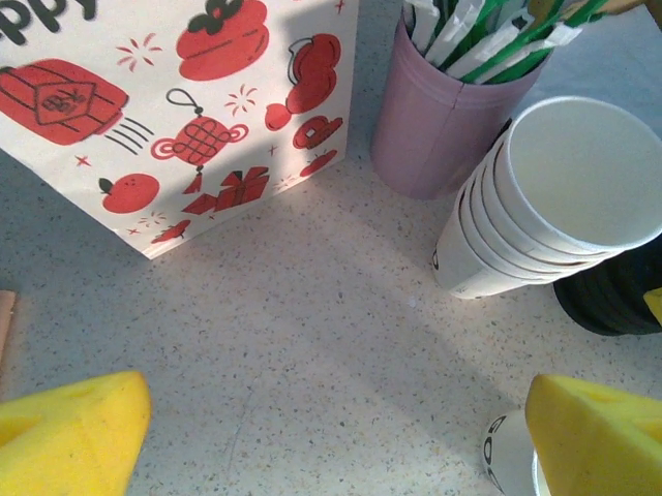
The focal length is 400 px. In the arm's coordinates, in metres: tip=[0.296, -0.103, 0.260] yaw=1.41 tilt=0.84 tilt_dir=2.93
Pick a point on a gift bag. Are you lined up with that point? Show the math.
Gift bag: at (169, 114)
Going straight down, the gripper lands at: (318, 400)
Offset right in the image ≈ -0.091 m
Offset up in the image ≈ 0.151 m
Image right, in the arm's axes = (cos(yaw), sin(yaw)) = (cos(1.41), sin(1.41)) = (0.160, 0.987)
Image up, in the arm's axes = (-sin(yaw), cos(yaw)) = (-0.987, 0.160)
Move = offset right × image right + offset up × image up = -0.091 × (0.160, 0.987) + 0.151 × (-0.987, 0.160) = (-0.164, -0.066) m
Target = tip + move = (0.296, -0.103) + (-0.164, -0.066) = (0.132, -0.169) m
Distance to move = √((-0.164)² + (-0.066)²) = 0.177 m
Lined up (within 0.02 m)? 0.177 ≥ 0.02, so no
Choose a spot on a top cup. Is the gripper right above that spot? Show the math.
Top cup: at (577, 167)
Going straight down, the gripper lands at: (318, 400)
Offset right in the image ≈ 0.148 m
Offset up in the image ≈ 0.129 m
Image right, in the arm's axes = (cos(yaw), sin(yaw)) = (cos(1.41), sin(1.41)) = (0.160, 0.987)
Image up, in the arm's axes = (-sin(yaw), cos(yaw)) = (-0.987, 0.160)
Move = offset right × image right + offset up × image up = 0.148 × (0.160, 0.987) + 0.129 × (-0.987, 0.160) = (-0.104, 0.167) m
Target = tip + move = (0.296, -0.103) + (-0.104, 0.167) = (0.192, 0.064) m
Distance to move = √((-0.104)² + 0.167²) = 0.197 m
Lined up (within 0.02 m)? 0.197 ≥ 0.02, so no
